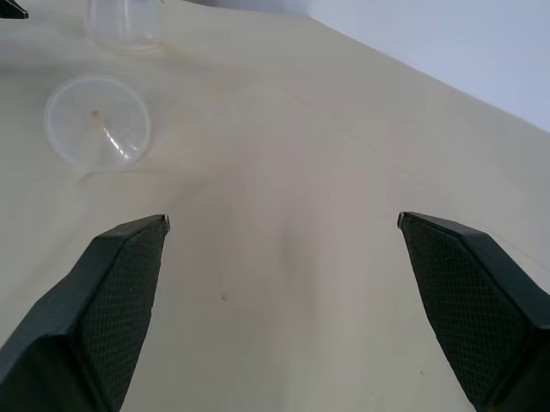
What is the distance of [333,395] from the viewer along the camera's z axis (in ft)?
0.510

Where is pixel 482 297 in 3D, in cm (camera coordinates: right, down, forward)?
(4.2, 1.8, 6.6)

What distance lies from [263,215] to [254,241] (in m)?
0.026

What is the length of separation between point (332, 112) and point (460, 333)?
13.75 inches

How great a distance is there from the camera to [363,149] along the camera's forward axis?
1.124ft

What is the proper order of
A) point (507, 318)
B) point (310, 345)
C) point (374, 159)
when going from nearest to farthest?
point (507, 318) < point (310, 345) < point (374, 159)

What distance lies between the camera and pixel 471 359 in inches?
2.68

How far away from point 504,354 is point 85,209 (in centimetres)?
21.3

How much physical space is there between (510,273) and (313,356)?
124mm

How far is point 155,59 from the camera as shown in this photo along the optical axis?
380mm

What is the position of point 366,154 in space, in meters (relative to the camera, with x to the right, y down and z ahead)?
(0.096, -0.051, 0.338)

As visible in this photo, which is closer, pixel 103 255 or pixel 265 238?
pixel 103 255

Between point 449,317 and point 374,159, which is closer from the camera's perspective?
point 449,317

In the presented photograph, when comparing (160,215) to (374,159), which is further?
(374,159)

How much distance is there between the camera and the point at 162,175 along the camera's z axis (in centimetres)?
23.9

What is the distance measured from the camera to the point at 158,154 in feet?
0.826

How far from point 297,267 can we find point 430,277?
0.420 feet

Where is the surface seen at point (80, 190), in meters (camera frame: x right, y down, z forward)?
(-0.119, -0.009, 0.211)

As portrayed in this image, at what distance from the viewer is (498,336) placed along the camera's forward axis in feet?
0.202

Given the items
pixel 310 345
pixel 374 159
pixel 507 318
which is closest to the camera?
pixel 507 318

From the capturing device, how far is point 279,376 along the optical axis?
0.157 metres

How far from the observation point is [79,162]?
224 mm
